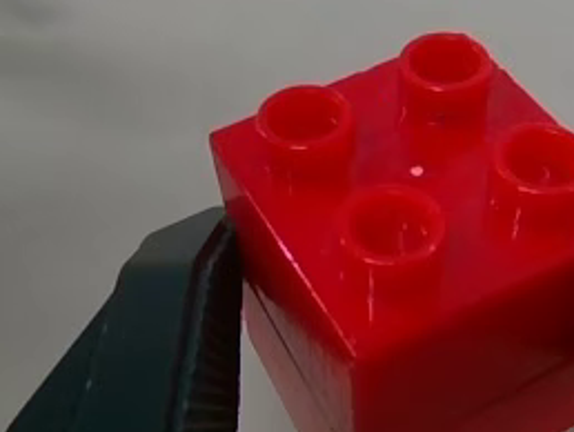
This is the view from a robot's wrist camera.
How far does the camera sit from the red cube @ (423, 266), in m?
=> About 0.073 m
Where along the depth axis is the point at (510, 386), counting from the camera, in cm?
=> About 8.9 cm
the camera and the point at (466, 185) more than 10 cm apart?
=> No
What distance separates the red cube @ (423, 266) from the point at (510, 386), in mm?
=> About 23 mm
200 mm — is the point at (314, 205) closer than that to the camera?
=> Yes
